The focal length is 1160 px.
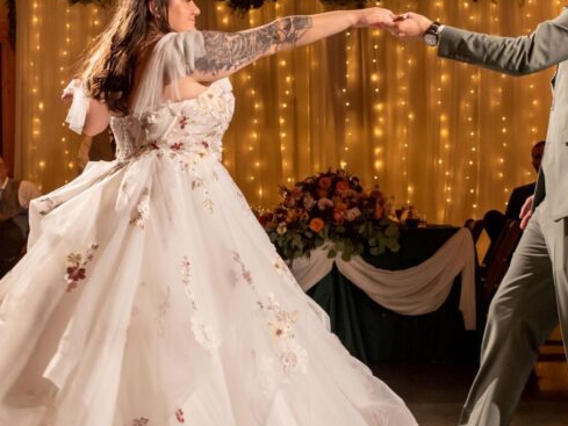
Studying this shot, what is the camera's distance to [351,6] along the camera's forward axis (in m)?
9.89

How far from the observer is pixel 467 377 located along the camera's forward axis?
6166mm

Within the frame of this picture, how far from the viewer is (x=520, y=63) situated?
10.3ft

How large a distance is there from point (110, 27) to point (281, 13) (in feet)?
21.7

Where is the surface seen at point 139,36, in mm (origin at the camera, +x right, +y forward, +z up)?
(-420, 3345, 515)

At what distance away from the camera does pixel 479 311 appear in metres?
6.92

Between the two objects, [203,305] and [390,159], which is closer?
[203,305]

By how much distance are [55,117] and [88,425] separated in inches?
294

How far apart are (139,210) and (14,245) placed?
16.4ft

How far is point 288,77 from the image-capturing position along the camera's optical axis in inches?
397

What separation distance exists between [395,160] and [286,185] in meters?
0.97

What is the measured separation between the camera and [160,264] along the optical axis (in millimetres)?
3090

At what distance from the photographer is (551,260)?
3.30m

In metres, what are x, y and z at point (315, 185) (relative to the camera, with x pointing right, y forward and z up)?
(0.19, 7.13, 0.17)

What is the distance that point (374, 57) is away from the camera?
10.1 m

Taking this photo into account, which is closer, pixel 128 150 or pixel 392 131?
pixel 128 150

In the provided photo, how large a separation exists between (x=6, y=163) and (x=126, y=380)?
7597 mm

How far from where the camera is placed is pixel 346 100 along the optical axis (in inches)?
397

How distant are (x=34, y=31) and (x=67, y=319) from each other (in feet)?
24.0

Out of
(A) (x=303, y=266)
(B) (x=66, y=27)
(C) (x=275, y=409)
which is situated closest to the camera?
(C) (x=275, y=409)

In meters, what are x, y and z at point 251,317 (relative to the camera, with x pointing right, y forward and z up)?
(-0.09, 3.10, -0.28)

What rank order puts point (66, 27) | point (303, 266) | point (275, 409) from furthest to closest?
point (66, 27)
point (303, 266)
point (275, 409)
